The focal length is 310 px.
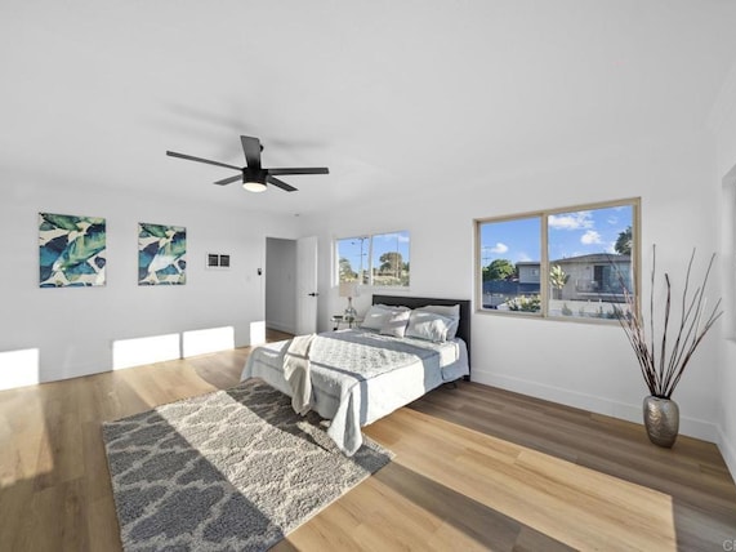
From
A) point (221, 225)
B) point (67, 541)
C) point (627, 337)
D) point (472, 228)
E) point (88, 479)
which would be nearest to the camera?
point (67, 541)

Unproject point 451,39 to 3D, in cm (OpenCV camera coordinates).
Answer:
(43, -123, 163)

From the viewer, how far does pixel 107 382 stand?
3.86m

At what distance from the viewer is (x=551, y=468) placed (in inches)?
86.9

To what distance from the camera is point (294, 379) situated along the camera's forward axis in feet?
9.03

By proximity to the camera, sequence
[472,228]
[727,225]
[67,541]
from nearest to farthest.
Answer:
[67,541] → [727,225] → [472,228]

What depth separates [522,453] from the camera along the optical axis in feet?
7.85

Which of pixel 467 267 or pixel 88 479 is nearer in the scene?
pixel 88 479

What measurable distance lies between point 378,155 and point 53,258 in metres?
4.33

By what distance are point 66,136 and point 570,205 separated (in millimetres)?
4828

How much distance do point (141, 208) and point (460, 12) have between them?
4950mm

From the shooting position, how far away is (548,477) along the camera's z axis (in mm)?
2113

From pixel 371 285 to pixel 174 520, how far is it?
401 cm

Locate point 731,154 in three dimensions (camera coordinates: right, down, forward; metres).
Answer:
(2.55, -0.86, 2.26)

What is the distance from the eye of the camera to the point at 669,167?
280cm

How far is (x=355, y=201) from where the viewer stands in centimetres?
511

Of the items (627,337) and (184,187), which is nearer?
(627,337)

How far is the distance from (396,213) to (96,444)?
425 cm

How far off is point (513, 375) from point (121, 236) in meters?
5.59

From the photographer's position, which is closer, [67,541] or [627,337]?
[67,541]

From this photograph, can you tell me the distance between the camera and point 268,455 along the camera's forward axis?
2289mm

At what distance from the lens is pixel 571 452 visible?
95.1 inches

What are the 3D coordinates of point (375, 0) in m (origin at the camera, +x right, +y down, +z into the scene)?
(0.03, -1.23, 1.39)
